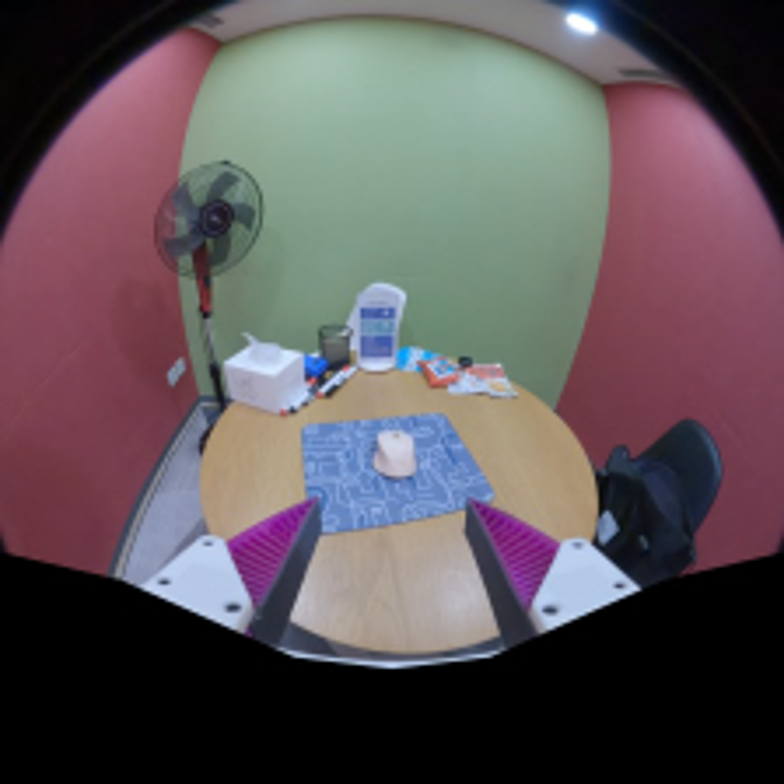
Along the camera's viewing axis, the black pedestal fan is 0.759 m out.
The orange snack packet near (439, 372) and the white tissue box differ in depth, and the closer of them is the white tissue box.
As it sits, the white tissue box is 0.093 m tall.
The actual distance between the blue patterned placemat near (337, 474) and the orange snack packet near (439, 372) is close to 0.404 m.
